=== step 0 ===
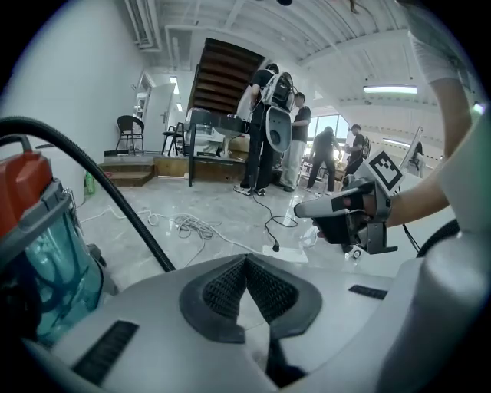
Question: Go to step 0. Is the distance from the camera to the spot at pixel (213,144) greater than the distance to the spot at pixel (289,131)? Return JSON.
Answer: {"result": true}

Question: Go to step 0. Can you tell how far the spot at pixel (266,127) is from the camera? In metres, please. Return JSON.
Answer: {"result_m": 1.02}

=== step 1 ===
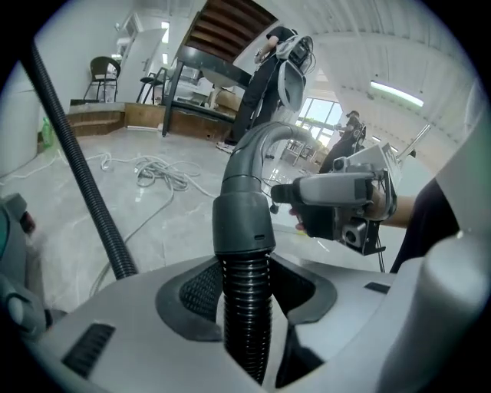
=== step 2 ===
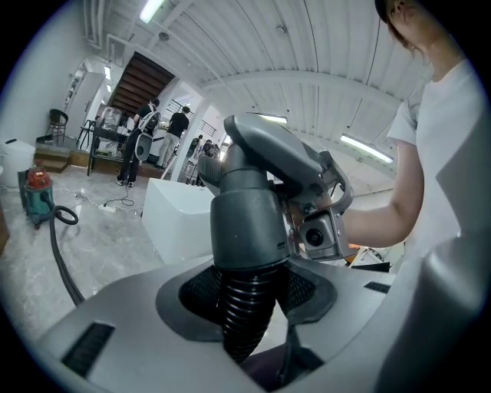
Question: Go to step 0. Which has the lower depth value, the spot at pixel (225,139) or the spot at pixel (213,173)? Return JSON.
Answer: {"result": "spot at pixel (225,139)"}

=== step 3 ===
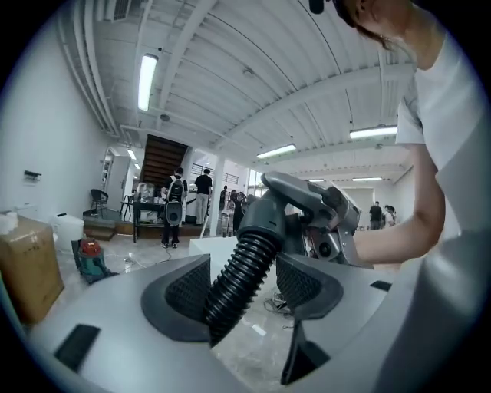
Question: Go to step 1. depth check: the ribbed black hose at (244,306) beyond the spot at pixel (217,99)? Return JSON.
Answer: {"result": false}

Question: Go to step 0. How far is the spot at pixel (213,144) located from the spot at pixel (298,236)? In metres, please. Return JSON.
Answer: {"result_m": 2.30}

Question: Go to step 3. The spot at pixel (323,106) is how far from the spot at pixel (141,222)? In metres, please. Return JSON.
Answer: {"result_m": 4.44}

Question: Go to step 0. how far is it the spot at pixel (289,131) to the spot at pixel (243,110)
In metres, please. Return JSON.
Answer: {"result_m": 2.35}

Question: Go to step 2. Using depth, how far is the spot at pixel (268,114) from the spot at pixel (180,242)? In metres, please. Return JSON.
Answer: {"result_m": 3.01}

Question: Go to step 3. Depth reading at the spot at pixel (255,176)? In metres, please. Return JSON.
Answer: {"result_m": 5.15}

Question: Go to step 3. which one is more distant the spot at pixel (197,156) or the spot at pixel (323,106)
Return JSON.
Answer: {"result": "spot at pixel (197,156)"}

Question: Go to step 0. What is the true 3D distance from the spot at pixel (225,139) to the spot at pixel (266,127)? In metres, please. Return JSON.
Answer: {"result_m": 0.72}

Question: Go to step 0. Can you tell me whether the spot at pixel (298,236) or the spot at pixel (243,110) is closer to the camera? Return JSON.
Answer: {"result": "spot at pixel (298,236)"}

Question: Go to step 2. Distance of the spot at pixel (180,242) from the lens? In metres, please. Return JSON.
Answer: {"result_m": 0.88}

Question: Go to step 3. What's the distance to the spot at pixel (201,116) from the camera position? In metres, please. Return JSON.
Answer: {"result_m": 2.20}

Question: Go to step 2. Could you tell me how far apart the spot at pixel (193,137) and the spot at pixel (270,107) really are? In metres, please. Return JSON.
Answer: {"result_m": 2.28}

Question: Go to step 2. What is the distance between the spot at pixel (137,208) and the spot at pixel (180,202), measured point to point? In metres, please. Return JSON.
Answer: {"result_m": 1.03}

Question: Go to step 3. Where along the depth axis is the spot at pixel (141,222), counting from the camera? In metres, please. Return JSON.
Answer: {"result_m": 2.16}

